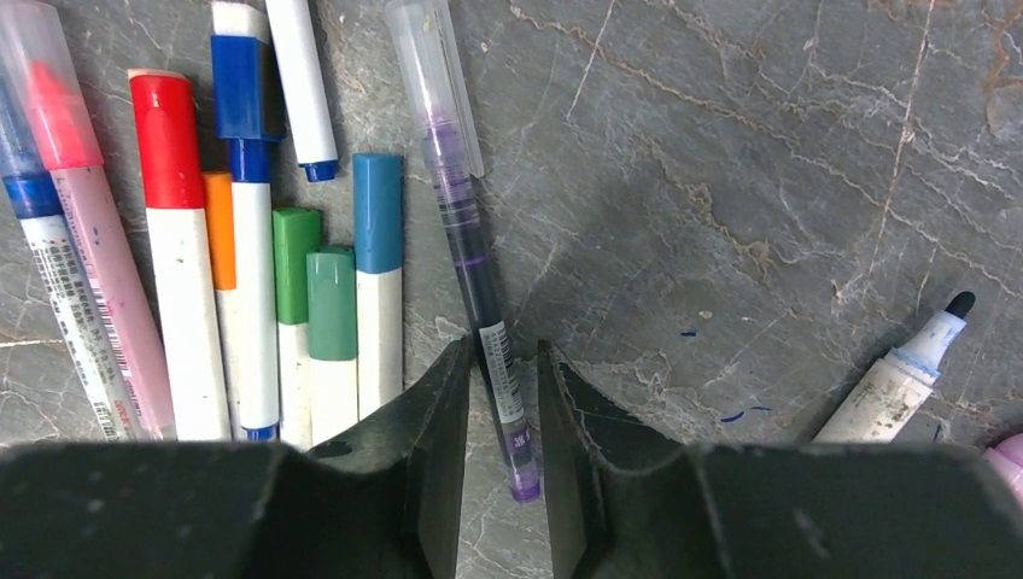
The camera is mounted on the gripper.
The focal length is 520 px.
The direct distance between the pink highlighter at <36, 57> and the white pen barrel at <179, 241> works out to 2 in.
